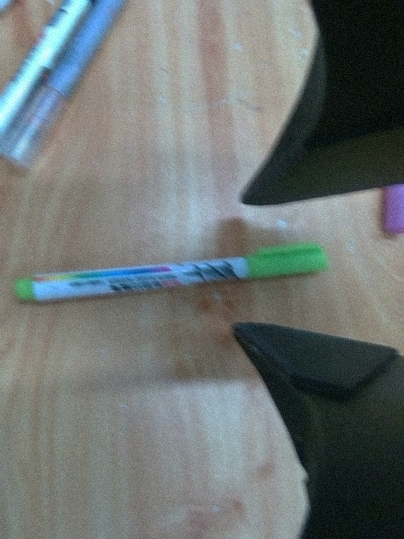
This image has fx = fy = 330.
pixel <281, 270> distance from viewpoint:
0.156 m
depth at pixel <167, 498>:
0.139 m
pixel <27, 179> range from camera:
0.151 m
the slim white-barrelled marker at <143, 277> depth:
0.144 m
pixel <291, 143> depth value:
0.088 m
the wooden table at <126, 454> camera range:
0.139 m
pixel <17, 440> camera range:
0.133 m
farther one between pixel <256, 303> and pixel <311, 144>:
pixel <256, 303>
